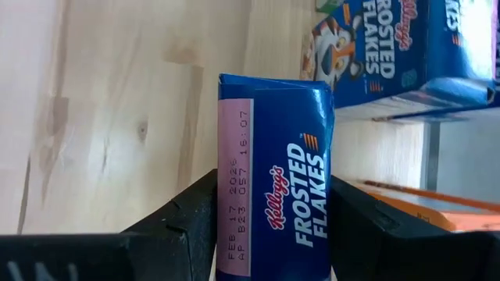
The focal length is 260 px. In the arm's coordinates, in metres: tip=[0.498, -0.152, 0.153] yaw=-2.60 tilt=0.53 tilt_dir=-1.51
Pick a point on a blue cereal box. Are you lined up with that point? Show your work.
Blue cereal box: at (400, 53)
Spot straight below the gripper: (273, 181)
Gap right in the image ~ 0.061 m
Gap up in the image ~ 0.059 m
Image right, in the arm's axes = (cos(yaw), sin(yaw)) = (cos(-2.60), sin(-2.60)) = (-0.857, -0.516)
Image up, in the arm's axes = (-sin(yaw), cos(yaw)) = (0.516, -0.857)
Move = gap right * image right + gap up * image up = 0.061 * (-0.857, -0.516) + 0.059 * (0.516, -0.857) = (-0.022, -0.082) m
Target = tip + move = (0.498, -0.152) + (-0.022, -0.082) = (0.476, -0.234) m
Length of the move = sqrt((-0.022)**2 + (-0.082)**2) = 0.085 m
Lined up (within 0.02 m)? 0.085 >= 0.02, so no
